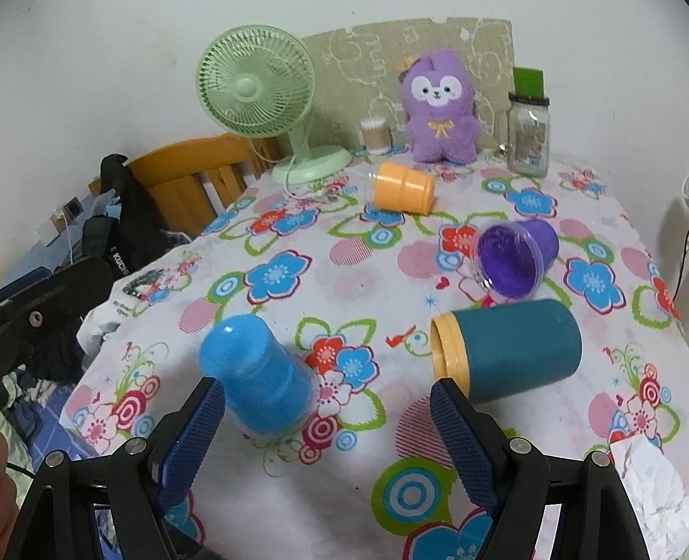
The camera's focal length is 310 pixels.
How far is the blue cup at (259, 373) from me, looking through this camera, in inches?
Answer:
Somewhere near 6.9 inches.
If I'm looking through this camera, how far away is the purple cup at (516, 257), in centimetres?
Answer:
Close to 29.5 centimetres.
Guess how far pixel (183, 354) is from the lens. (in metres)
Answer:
I'd say 0.301 metres.
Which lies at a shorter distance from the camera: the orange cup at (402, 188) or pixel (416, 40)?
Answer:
The closer one is the orange cup at (402, 188).
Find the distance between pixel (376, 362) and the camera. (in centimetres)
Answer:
Pixel (376, 362) sits about 25.0 centimetres away.
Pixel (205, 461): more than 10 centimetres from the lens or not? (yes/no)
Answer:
Yes
